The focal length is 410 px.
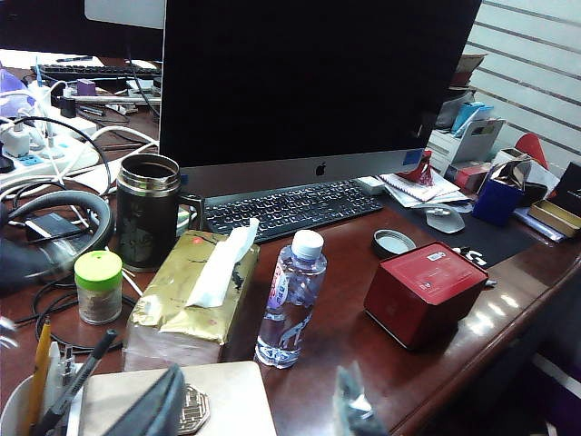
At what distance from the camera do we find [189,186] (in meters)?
0.665

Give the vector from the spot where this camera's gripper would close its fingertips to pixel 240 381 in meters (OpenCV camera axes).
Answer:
(-0.043, 0.115, 0.289)

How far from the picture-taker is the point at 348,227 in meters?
0.858

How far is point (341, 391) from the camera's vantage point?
510 mm

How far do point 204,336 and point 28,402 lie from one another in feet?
0.509

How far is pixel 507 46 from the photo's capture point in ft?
3.997

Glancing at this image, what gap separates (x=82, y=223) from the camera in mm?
633

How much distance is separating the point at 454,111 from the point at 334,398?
94.8 centimetres

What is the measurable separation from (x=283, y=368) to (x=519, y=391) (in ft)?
3.456

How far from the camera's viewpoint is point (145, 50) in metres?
1.057

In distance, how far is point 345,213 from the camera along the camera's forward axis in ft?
2.915

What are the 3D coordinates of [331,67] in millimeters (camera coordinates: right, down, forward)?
(61, -250, 696)

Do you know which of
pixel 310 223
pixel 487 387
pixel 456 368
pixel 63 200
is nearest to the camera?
pixel 456 368

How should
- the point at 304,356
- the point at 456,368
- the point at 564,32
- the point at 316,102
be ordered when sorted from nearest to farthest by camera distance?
1. the point at 304,356
2. the point at 456,368
3. the point at 316,102
4. the point at 564,32

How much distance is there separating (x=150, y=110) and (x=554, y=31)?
3.673 feet

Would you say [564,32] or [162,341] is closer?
[162,341]

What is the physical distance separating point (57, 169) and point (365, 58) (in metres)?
0.558

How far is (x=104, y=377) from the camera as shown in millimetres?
358

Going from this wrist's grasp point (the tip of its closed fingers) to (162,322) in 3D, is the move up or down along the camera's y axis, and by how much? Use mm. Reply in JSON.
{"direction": "down", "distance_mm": 72}

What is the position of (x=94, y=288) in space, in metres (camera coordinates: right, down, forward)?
(-0.230, 0.082, 0.475)

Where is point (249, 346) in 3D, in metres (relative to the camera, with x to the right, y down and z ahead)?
(-0.060, 0.168, 0.534)

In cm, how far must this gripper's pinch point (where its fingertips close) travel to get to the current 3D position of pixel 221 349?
35.4

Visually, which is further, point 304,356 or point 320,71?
point 320,71

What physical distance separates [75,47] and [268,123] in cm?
60.2

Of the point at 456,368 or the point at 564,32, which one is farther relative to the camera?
the point at 564,32

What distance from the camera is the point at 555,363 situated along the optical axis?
4.043 feet

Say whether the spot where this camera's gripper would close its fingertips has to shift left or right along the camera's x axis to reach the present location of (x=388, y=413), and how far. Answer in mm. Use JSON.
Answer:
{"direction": "right", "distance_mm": 120}
